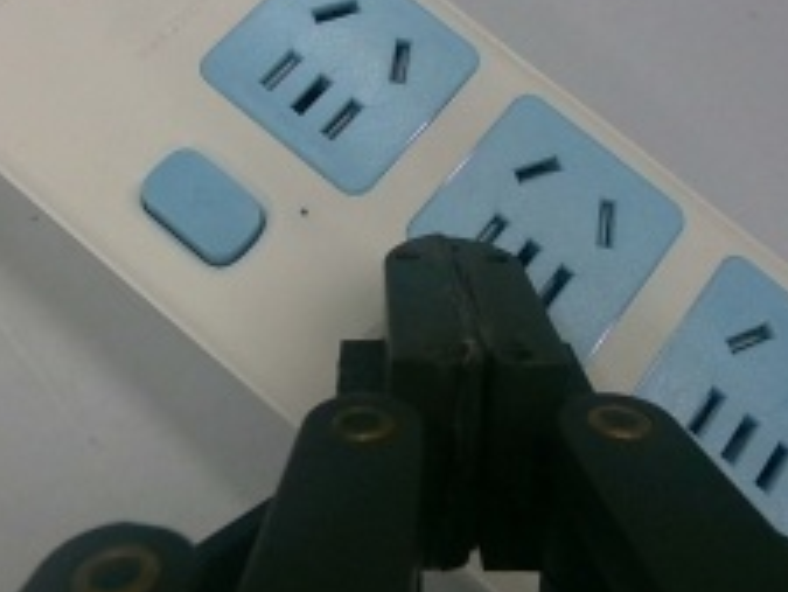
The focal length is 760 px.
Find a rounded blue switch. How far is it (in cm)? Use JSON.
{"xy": [204, 204], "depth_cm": 11.4}
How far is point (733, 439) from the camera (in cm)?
11.5
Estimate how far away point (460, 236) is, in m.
0.118
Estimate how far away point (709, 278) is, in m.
0.121
